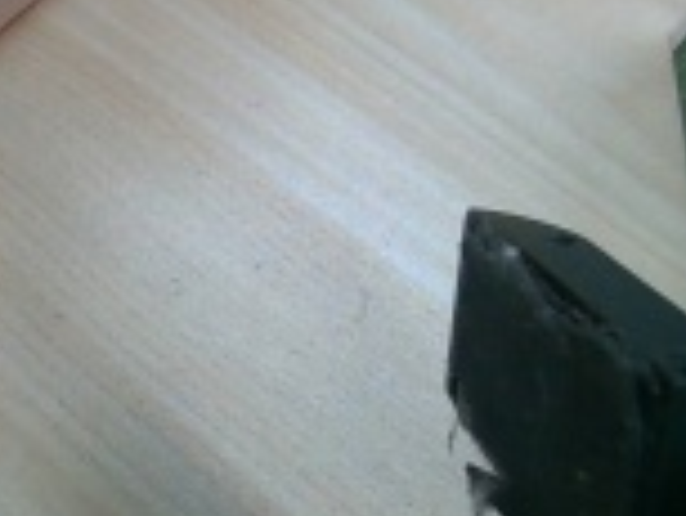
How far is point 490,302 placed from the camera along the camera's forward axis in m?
0.099

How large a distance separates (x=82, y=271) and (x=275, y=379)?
34 millimetres

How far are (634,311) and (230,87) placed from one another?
9.9cm

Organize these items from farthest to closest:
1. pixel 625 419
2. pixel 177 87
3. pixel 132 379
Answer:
1. pixel 177 87
2. pixel 132 379
3. pixel 625 419

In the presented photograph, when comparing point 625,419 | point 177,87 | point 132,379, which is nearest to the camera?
point 625,419

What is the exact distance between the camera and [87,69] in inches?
6.48

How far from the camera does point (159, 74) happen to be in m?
0.167

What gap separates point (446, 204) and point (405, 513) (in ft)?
0.166

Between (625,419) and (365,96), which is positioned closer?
(625,419)

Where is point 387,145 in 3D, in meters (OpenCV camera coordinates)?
(0.007, -0.019, 0.169)

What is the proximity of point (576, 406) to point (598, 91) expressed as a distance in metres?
0.107

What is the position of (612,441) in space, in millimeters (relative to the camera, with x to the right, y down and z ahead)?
(20, 14, 81)

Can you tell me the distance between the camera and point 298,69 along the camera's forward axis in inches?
6.79

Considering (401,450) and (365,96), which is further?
(365,96)

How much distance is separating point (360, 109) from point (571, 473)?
9.6 centimetres

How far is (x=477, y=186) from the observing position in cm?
16.9

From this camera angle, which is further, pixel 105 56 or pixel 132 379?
pixel 105 56

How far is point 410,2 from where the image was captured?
0.183 m

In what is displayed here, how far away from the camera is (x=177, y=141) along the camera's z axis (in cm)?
16.2

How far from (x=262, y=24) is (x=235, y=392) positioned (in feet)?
0.225

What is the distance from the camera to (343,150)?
16.7 centimetres

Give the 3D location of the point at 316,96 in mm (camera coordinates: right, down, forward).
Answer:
(-5, -28, 171)

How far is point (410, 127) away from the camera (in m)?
0.171
